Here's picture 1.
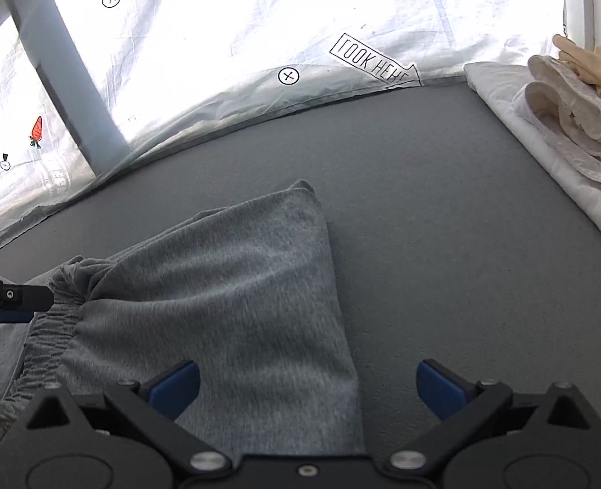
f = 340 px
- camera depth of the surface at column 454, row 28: 0.384 m
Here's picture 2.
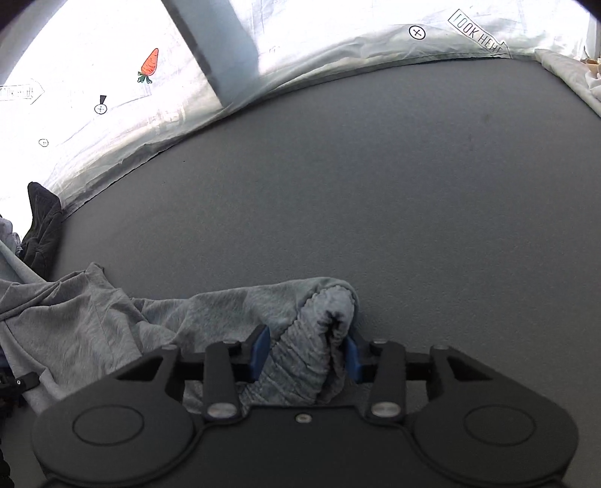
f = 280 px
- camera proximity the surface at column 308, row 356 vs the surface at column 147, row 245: the surface at column 308, row 356
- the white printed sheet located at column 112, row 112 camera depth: 0.369 m
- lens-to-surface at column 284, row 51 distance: 0.335 m
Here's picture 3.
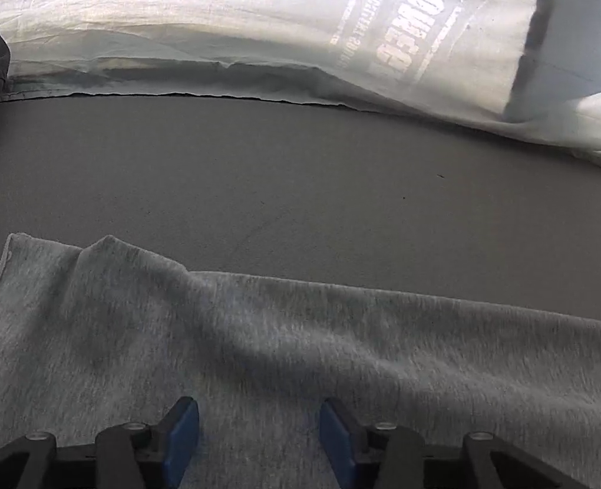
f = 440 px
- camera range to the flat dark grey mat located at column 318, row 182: 0.274 m
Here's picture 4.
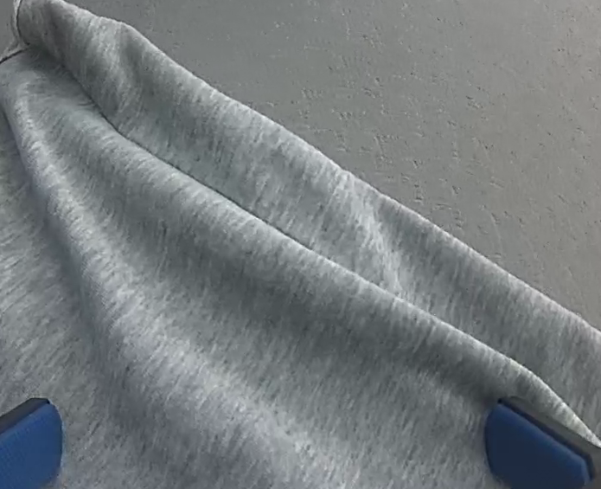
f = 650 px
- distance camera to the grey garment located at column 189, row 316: 0.154 m
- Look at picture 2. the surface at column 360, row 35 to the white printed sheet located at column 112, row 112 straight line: 0.447 m
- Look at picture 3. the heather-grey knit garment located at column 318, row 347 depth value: 0.184 m
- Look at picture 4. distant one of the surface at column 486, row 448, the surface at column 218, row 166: the surface at column 218, row 166
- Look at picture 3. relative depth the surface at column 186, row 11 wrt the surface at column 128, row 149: 0.058 m
